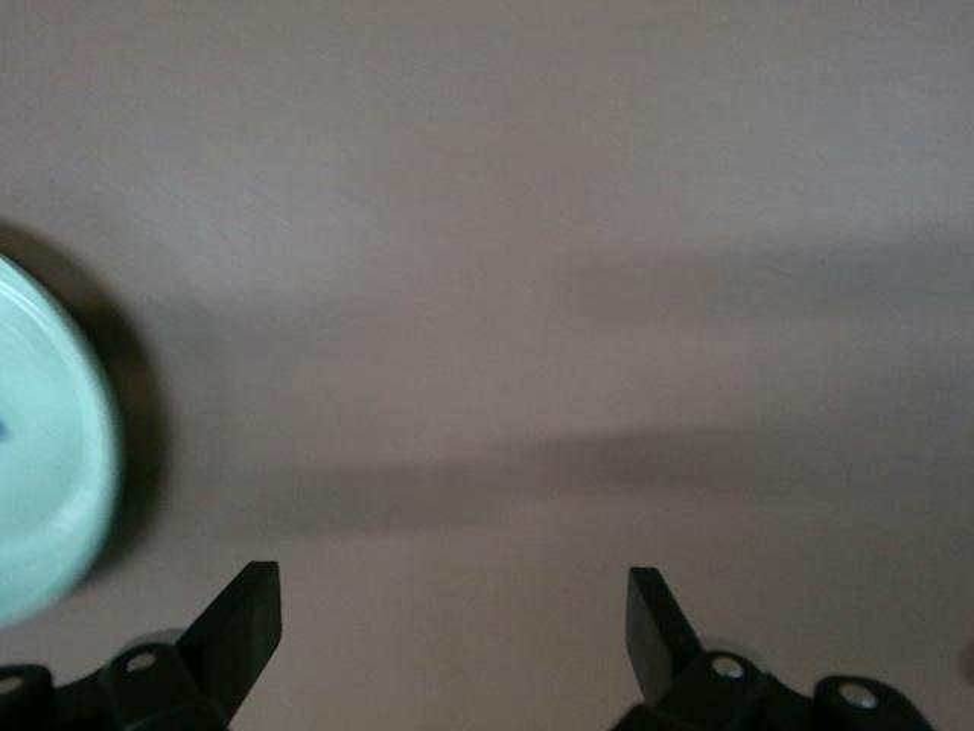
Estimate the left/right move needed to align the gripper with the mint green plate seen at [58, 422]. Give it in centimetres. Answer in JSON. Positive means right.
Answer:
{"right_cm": -19.6}
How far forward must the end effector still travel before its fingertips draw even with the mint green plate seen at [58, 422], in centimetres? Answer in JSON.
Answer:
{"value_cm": 11.7}
